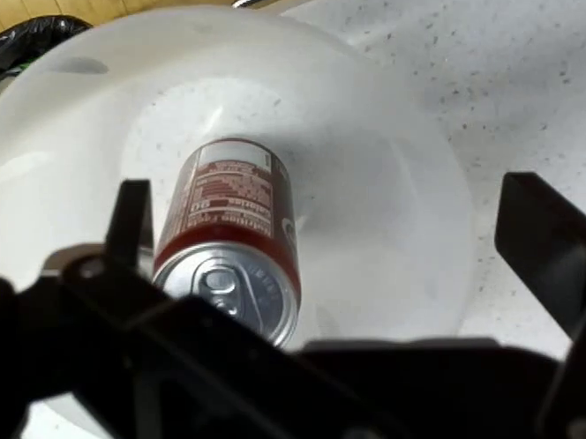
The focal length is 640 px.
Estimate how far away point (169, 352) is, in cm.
8.7
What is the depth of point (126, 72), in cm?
30.6
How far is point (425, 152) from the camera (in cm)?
23.4
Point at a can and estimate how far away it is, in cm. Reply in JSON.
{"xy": [223, 261], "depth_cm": 22.4}
